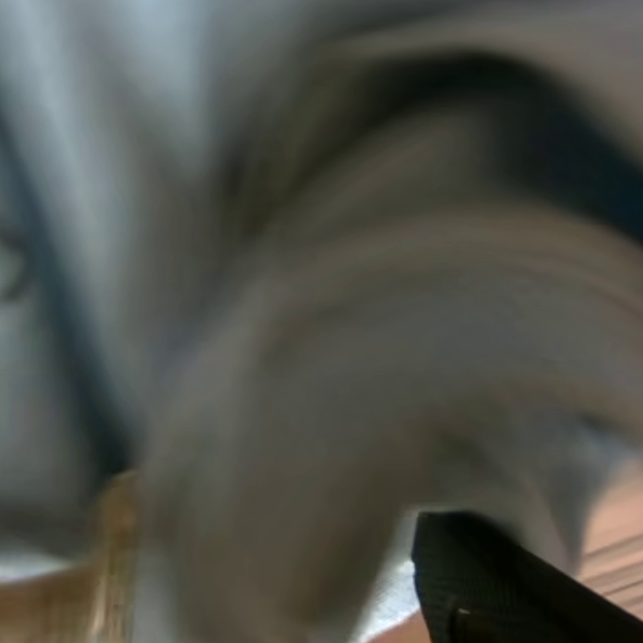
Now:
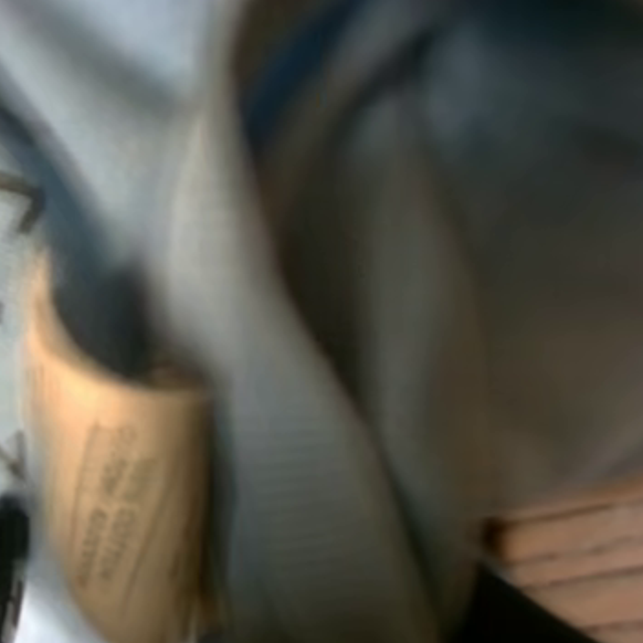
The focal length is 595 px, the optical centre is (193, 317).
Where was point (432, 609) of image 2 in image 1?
on the gripper
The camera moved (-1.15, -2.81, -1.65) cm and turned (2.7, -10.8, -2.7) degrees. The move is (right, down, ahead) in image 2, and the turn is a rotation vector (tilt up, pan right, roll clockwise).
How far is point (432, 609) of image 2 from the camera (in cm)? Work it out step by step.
In image 1: it moves with the camera, so can't triangulate
Depth by eye ≈ 6.9 cm
